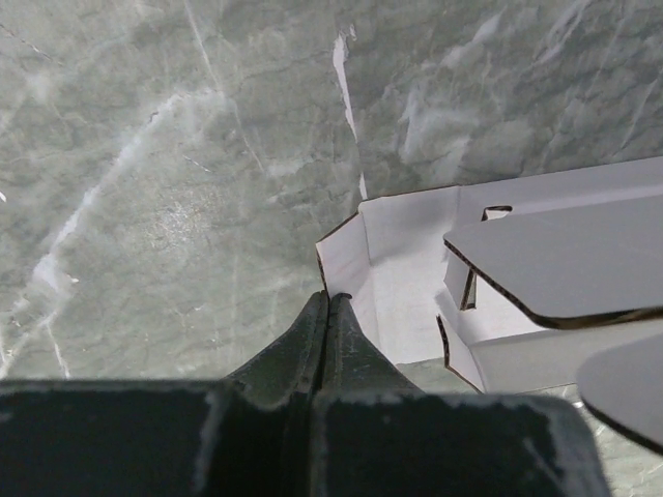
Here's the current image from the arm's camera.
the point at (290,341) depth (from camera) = 4 in
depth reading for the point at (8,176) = 5 in
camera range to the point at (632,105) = 5 in
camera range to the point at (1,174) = 5 in
